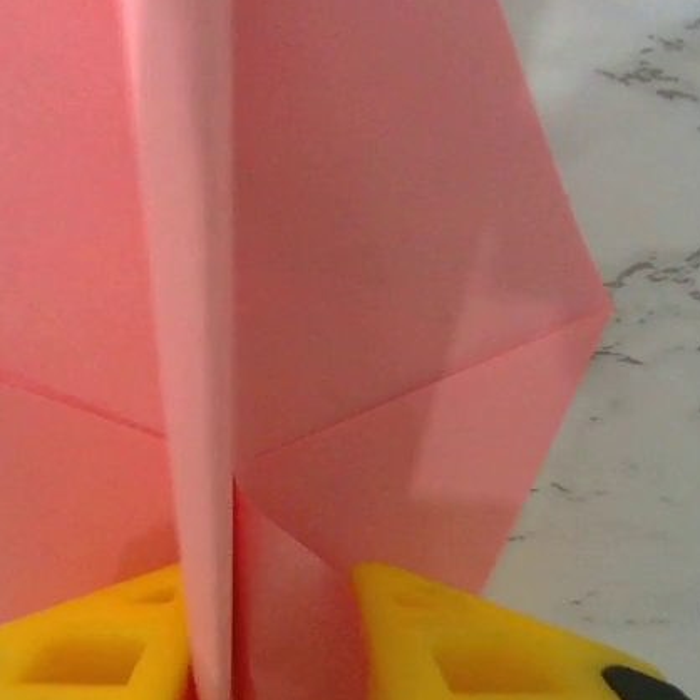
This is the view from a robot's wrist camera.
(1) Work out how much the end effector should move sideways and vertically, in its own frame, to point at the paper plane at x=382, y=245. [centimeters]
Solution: 1.2 right, 4.7 up
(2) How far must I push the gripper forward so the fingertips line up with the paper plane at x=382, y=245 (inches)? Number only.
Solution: 0.6
